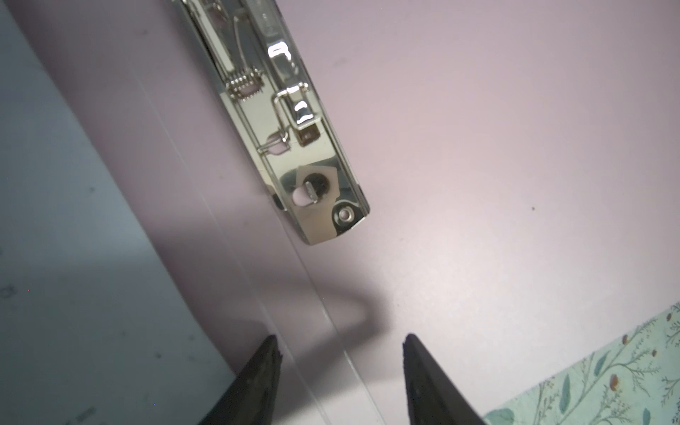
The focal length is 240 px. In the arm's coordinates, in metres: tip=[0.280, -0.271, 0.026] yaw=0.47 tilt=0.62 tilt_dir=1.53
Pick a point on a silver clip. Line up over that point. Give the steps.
Silver clip: pixel (265, 87)
Spot straight below the gripper: (330, 339)
Offset right in the image ≈ -0.028 m
Offset up in the image ≈ 0.092 m
Image right, in the arm's axes = (cos(yaw), sin(yaw)) = (cos(0.47), sin(0.47)) = (0.892, 0.453)
Image up, in the arm's axes = (-sin(yaw), cos(yaw)) = (-0.453, 0.892)
Move = offset right · image right + offset up · image up = -0.028 · (0.892, 0.453) + 0.092 · (-0.453, 0.892) = (-0.067, 0.069) m
Goal = tip + move = (0.280, -0.271) + (-0.067, 0.069) = (0.213, -0.202) m
Length of the move = √((-0.067)² + 0.069²) = 0.096 m
Lined up before the move (within 0.02 m)? 0.096 ≥ 0.02, so no
